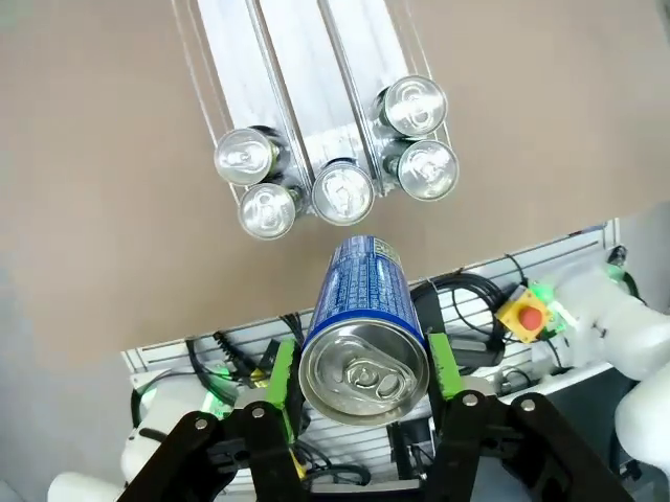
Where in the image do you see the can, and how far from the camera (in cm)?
(363, 361), 13.7 cm

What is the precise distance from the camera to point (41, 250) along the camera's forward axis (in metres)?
0.487

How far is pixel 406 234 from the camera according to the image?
46.6cm

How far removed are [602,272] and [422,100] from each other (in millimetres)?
552

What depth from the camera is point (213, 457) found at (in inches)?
4.08

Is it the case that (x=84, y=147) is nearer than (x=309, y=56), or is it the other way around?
(x=309, y=56)

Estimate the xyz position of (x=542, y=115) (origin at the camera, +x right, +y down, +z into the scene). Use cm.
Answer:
(26.8, -17.8, 41.3)

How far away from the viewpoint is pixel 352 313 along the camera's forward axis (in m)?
0.144

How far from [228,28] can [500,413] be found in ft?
1.513

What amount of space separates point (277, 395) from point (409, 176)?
0.228 meters

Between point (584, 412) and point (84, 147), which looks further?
point (584, 412)

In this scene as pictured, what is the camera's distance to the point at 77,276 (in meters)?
0.498

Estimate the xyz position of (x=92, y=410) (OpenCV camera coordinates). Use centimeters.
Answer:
(-126.2, 81.8, 158.2)

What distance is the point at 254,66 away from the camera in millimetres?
400

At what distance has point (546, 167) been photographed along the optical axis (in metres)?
0.434

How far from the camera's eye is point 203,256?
1.581 ft

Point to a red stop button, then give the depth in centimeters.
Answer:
[529,317], 54.9 centimeters

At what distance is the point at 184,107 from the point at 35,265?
38.1cm

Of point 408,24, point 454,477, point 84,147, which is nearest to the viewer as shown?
point 454,477
